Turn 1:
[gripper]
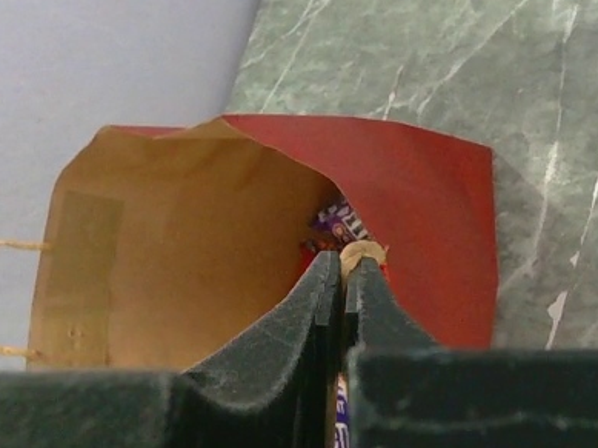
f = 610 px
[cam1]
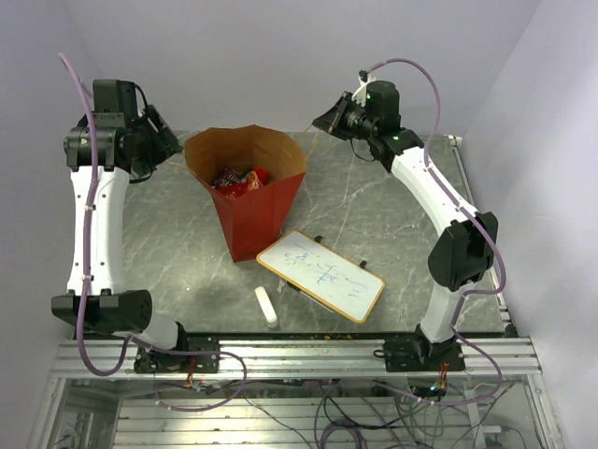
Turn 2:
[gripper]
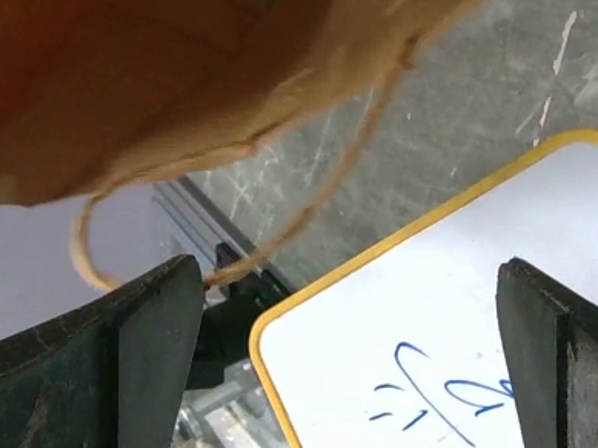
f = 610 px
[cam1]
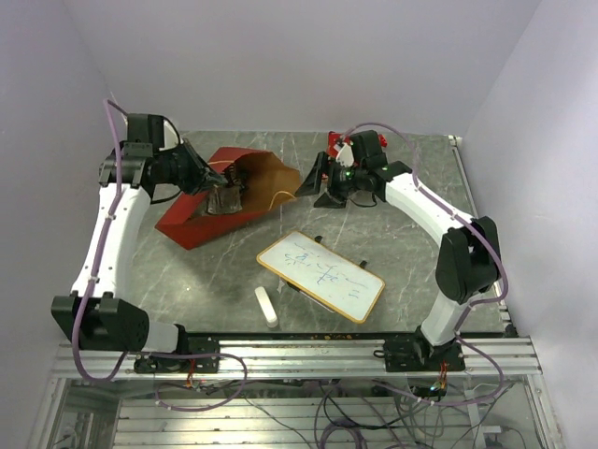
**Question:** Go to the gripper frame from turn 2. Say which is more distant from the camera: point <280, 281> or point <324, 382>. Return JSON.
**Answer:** {"value": "point <280, 281>"}

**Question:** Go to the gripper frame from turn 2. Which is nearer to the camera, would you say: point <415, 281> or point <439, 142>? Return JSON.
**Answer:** {"value": "point <415, 281>"}

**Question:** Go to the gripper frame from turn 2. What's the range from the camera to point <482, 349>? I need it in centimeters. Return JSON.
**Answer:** {"value_cm": 26.5}

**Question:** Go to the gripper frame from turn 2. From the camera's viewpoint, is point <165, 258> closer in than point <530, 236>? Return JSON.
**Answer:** {"value": false}

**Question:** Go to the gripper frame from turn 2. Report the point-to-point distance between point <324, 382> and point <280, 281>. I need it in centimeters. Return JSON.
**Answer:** {"value_cm": 29.6}

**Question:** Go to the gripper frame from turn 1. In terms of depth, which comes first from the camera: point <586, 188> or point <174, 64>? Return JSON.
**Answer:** {"value": "point <586, 188>"}

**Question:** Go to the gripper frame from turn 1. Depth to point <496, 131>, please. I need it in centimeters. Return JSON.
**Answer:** {"value_cm": 47.1}

